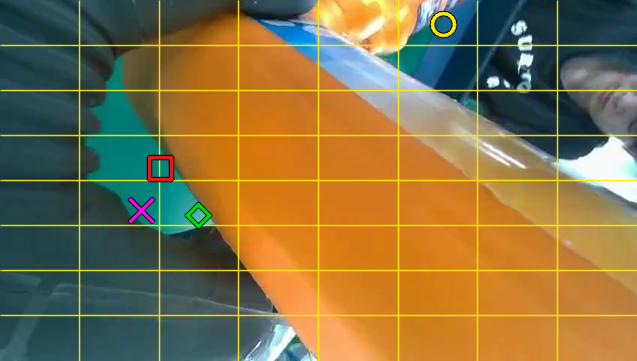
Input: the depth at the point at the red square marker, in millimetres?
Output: Around 360 mm.
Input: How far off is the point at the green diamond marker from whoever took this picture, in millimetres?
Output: Around 455 mm.
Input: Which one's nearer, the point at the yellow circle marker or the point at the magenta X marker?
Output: The point at the magenta X marker.
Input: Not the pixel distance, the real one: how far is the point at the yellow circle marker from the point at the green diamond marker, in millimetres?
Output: Around 622 mm.
